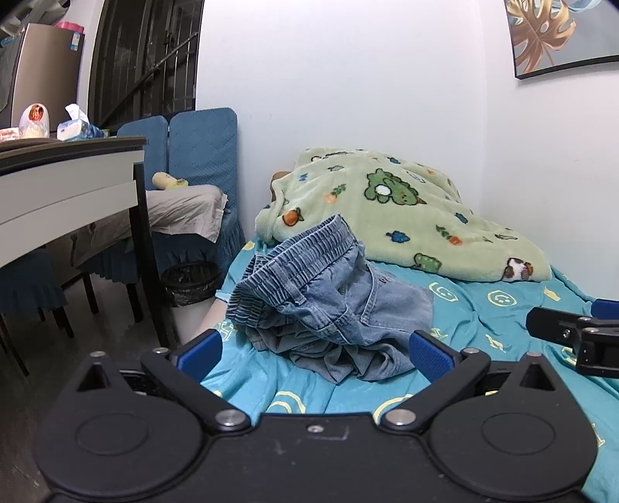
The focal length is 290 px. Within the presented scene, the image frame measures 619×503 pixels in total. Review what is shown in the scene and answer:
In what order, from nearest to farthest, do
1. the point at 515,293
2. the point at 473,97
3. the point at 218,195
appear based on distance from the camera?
1. the point at 515,293
2. the point at 218,195
3. the point at 473,97

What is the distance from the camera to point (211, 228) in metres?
0.885

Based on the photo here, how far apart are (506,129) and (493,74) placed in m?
0.317

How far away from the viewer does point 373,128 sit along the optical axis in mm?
1187

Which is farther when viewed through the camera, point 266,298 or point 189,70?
point 189,70

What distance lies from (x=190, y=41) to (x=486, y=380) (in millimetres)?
1730

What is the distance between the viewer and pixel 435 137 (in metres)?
1.185

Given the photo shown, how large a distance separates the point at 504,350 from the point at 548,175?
30.65 inches

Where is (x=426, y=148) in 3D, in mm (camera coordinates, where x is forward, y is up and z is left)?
(1208, 547, -520)

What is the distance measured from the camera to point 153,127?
108.6 cm

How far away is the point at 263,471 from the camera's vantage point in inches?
1.70

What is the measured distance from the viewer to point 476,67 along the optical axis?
101.8cm

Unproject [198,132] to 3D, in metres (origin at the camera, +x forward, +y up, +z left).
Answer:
(1.127, 0.598, 0.536)

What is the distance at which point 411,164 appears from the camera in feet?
3.696

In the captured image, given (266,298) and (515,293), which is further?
(515,293)

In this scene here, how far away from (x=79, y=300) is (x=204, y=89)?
1.263 meters

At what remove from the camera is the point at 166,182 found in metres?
1.088

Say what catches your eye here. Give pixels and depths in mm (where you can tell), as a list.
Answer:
- white table (66,181)
- light green cartoon-print blanket (406,209): 763 mm
- black-lined bin (190,282)
- turquoise bed sheet (483,308): 540 mm
